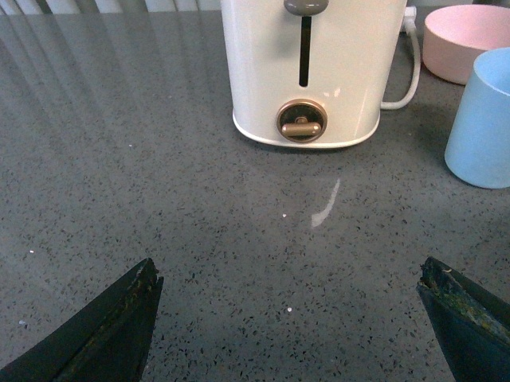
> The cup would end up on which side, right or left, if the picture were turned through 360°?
right
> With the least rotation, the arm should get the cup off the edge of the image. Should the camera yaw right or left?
left
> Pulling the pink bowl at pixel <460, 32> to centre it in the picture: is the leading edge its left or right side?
left
